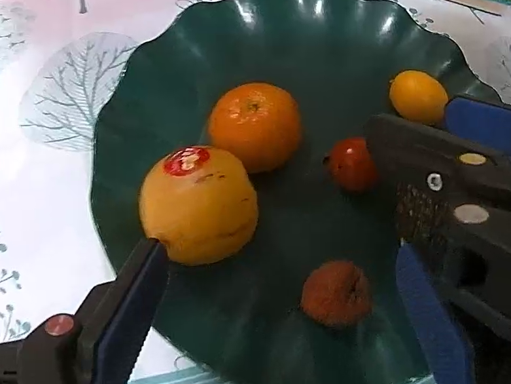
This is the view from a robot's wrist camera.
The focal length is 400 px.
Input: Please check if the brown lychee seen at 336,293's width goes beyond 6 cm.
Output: No
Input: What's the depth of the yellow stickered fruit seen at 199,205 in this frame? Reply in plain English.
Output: The depth of the yellow stickered fruit seen at 199,205 is 15.3 cm.
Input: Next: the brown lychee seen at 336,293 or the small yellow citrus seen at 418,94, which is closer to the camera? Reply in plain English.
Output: The brown lychee seen at 336,293 and the small yellow citrus seen at 418,94 differ in depth, and the closer of them is the brown lychee.
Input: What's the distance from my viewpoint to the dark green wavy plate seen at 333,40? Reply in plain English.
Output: The dark green wavy plate seen at 333,40 has a depth from the camera of 25.6 cm.
